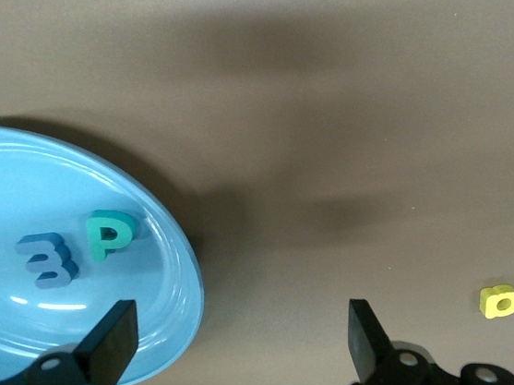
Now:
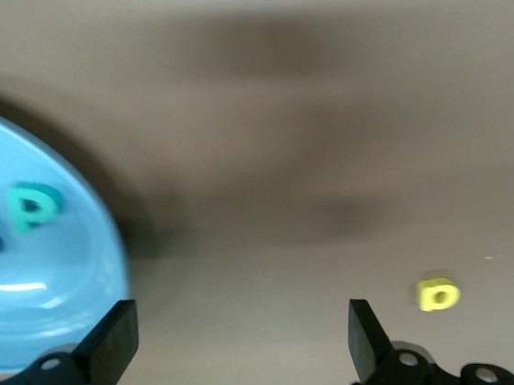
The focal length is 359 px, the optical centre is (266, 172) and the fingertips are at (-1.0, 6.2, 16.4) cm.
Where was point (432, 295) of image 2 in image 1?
[496, 302]
